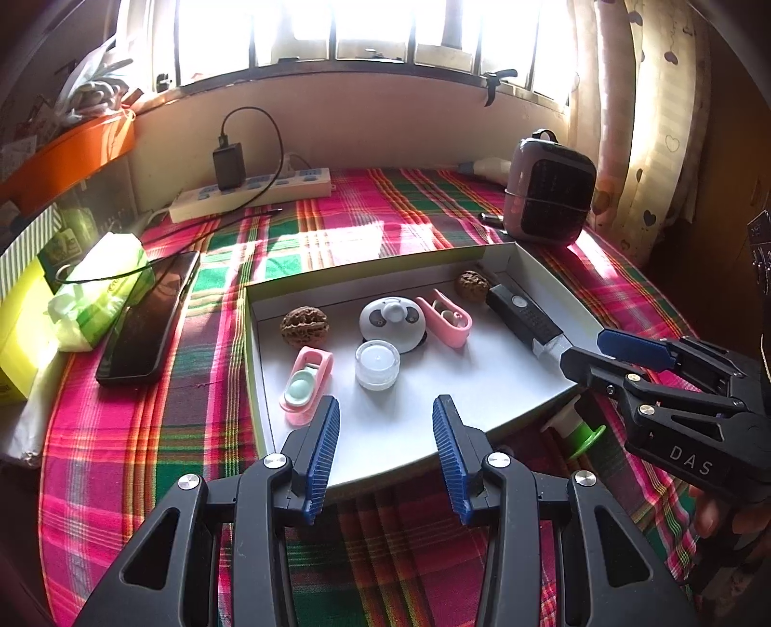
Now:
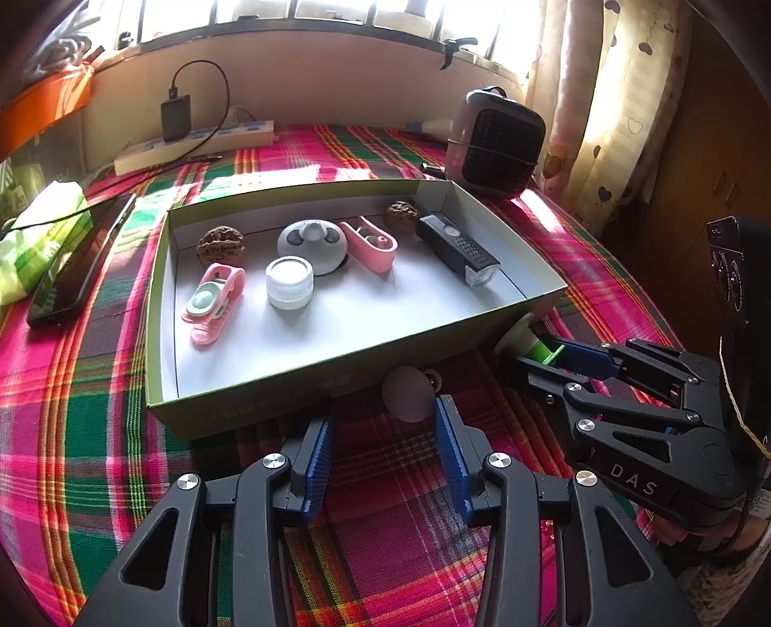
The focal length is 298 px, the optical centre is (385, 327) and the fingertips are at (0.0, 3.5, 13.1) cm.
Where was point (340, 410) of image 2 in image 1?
[428, 484]
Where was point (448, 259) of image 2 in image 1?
[516, 328]
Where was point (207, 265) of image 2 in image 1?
[295, 347]
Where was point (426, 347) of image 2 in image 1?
[503, 430]
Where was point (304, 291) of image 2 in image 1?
[392, 375]
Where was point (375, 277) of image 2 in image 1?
[452, 352]
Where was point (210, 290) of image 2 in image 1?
[306, 378]
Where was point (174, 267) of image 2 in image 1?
[257, 343]
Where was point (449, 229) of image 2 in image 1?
[517, 300]
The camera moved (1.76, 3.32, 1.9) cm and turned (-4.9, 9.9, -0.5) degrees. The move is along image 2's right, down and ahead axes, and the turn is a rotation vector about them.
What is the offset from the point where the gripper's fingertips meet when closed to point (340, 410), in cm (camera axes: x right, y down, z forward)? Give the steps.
Match in image 1: (428, 484)
Lens distortion: too large to triangulate
Depth ≈ 13.4 cm
Right of the camera ≈ -2.1 cm
Down from the camera ≈ 3.9 cm
Offset = (right, down, depth) − fingertips = (-2.1, 3.9, 13.4) − (0.0, 3.5, 13.1) = (-2.1, 0.4, 0.3) cm
Would closing now pinch that exact spot? maybe
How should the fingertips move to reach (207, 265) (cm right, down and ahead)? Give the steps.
Match in image 1: (295, 347)
Lens distortion: too large to triangulate
Depth ≈ 15.4 cm
Right of the camera ≈ -10.8 cm
Down from the camera ≈ -3.8 cm
Offset = (right, down, depth) − fingertips = (-10.8, -3.8, 15.4) − (0.0, 3.5, 13.1) = (-10.8, -7.3, 2.3) cm
Would closing now pinch that exact spot? no
